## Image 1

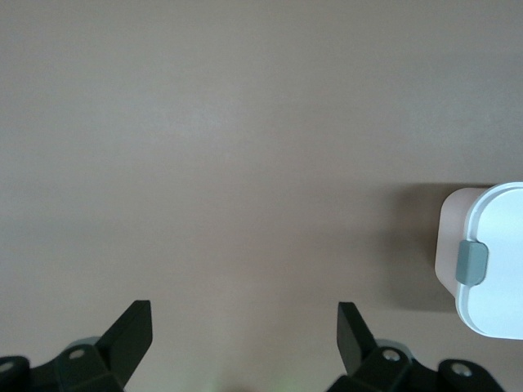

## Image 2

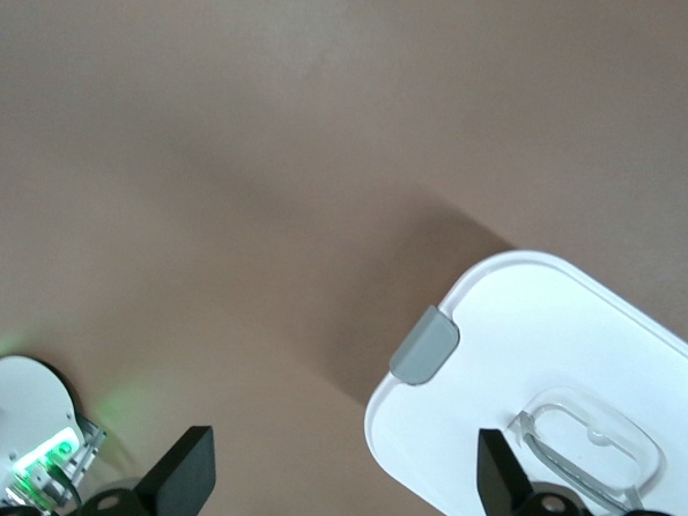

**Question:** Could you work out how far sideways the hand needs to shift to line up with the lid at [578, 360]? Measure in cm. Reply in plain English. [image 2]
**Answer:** The lateral shift required before the jaws line up with the lid at [578, 360] is 17.1 centimetres right.

